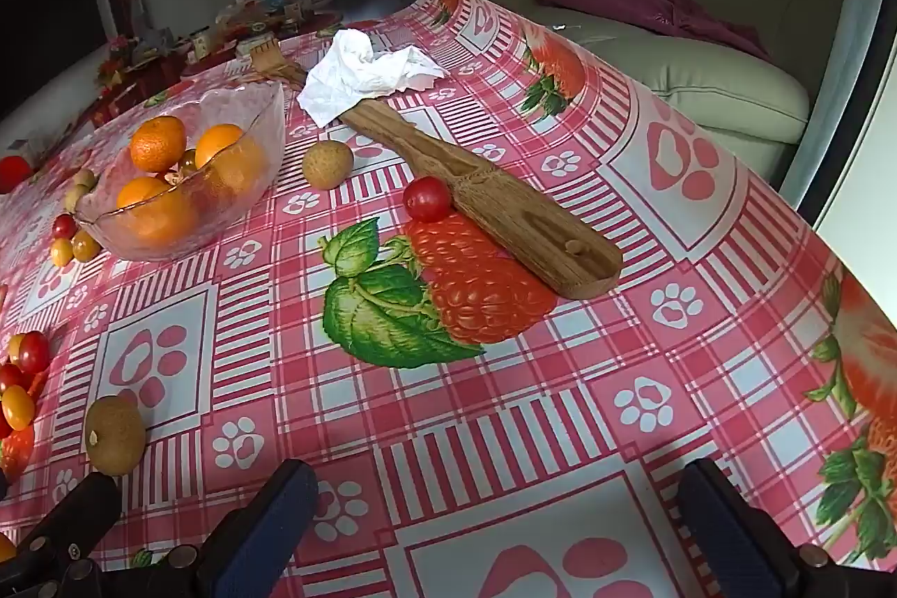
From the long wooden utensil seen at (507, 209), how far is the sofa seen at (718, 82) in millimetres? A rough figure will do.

523

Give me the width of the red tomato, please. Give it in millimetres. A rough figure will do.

19

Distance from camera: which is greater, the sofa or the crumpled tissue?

sofa

